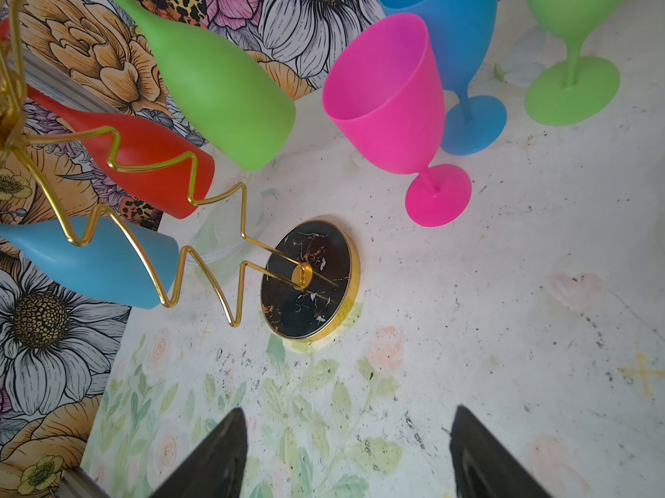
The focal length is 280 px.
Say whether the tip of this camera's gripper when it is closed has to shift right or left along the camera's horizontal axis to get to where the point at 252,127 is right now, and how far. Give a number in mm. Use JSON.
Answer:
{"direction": "left", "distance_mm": 72}

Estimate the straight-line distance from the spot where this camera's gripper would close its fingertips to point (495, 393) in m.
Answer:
0.20

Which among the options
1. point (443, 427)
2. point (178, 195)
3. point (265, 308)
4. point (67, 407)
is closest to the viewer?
point (443, 427)

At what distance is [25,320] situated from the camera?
1.912 ft

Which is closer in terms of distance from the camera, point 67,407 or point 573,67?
point 573,67

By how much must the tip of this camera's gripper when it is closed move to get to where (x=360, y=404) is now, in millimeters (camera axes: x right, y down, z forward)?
(27, 101, 198)

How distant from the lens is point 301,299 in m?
0.36

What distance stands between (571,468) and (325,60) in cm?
59.4

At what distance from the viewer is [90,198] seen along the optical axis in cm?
68.9

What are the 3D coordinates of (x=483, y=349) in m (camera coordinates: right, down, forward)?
(0.138, 0.086, 0.241)

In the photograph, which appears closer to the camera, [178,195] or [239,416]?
[239,416]

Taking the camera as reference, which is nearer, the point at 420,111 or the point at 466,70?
the point at 420,111

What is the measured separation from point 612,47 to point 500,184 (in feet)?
0.52

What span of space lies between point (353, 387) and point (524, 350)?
0.17m

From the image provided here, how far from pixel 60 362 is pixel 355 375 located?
68.2 centimetres

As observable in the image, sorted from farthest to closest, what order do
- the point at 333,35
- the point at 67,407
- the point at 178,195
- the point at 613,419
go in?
the point at 67,407
the point at 333,35
the point at 178,195
the point at 613,419

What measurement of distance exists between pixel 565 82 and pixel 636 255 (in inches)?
6.91

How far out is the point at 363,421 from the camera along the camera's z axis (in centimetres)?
28.1

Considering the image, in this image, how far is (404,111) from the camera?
0.609 ft

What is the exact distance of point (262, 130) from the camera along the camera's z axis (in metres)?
0.26

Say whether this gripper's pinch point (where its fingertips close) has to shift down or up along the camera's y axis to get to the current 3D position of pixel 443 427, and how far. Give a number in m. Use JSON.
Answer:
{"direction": "down", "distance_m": 0.095}

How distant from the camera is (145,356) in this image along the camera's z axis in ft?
1.86

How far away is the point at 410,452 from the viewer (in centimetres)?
24.7

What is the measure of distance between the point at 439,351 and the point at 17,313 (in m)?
0.78

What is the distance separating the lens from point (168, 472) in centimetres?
42.2

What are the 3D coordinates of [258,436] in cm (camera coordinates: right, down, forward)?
(-9.3, 22.4, 35.0)

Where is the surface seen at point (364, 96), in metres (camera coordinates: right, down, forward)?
(0.029, -0.122, 0.246)
